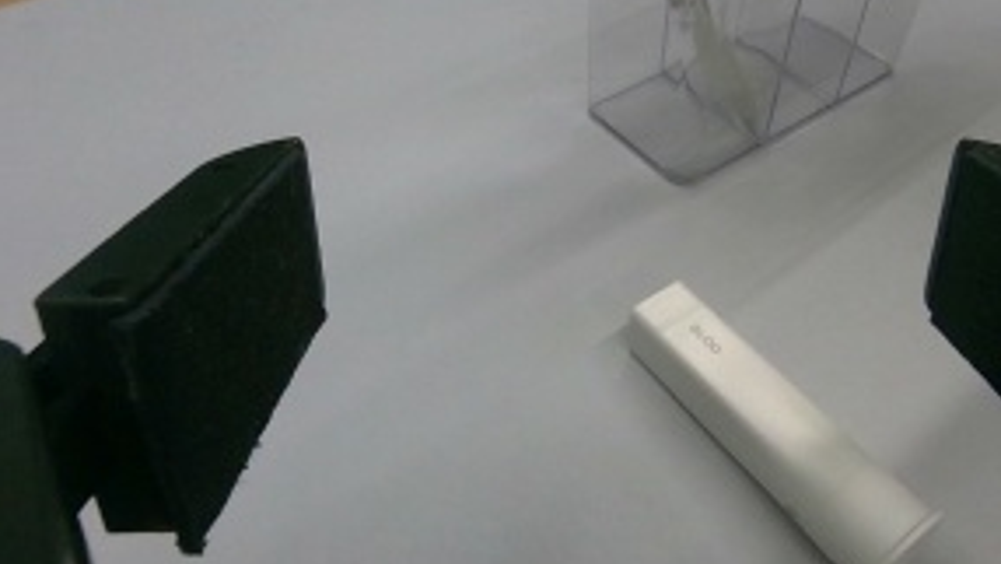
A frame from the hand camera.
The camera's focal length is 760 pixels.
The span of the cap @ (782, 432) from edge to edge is 2.4 cm.
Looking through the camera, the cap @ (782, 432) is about 18.6 cm away.
